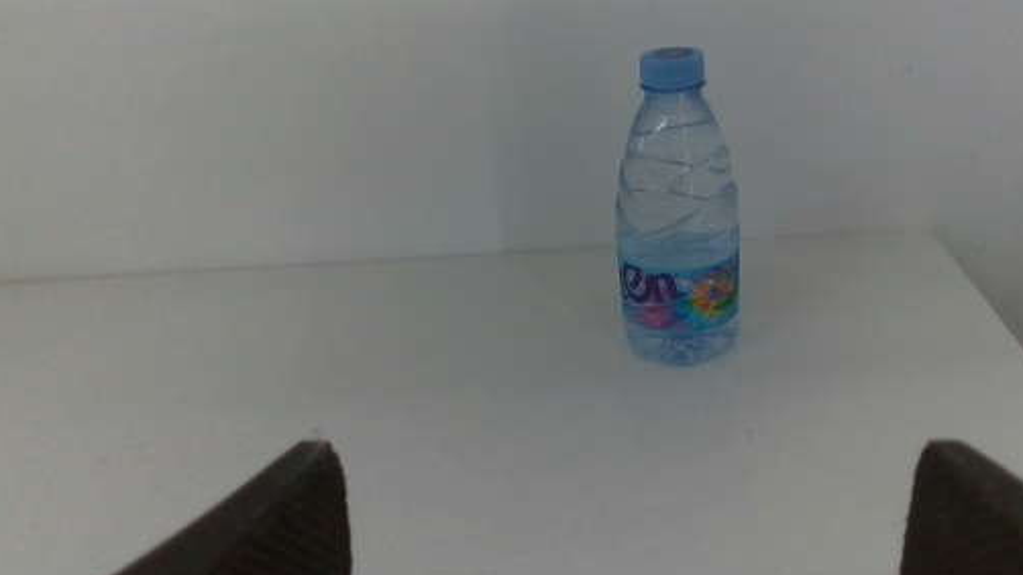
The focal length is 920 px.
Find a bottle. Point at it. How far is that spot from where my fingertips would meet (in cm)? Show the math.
Where the fingertips would meet: at (629, 510), depth ≈ 11.9 cm
Bottle: at (675, 204), depth ≈ 46.5 cm
Forward = object depth − fingertip depth = 46.5 − 11.9 = 34.6 cm
Right of the fingertips ≈ 4.2 cm
Down from the fingertips ≈ -6.2 cm
Straight-line distance = √(forward² + right² + down²) = √(34.6² + 4.2² + (-6.2)²) = 35.4 cm
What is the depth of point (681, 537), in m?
0.39
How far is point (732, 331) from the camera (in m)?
0.51
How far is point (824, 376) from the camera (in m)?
0.50
